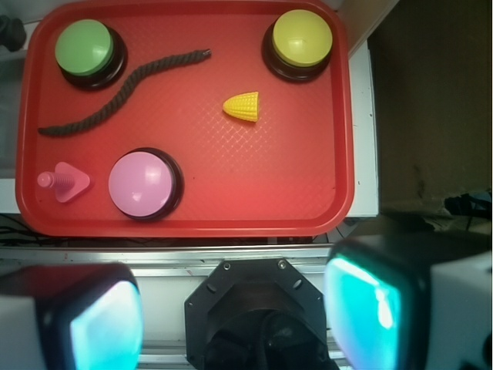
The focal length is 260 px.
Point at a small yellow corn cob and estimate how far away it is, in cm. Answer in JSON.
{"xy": [243, 106], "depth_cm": 28.8}
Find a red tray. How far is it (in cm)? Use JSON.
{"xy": [308, 193], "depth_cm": 30.9}
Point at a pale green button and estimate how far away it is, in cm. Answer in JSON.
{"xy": [87, 50], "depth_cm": 27.5}
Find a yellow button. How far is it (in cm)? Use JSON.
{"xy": [302, 40], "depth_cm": 28.3}
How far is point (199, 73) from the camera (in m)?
0.313
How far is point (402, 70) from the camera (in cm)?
29.8
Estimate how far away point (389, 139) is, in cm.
31.8
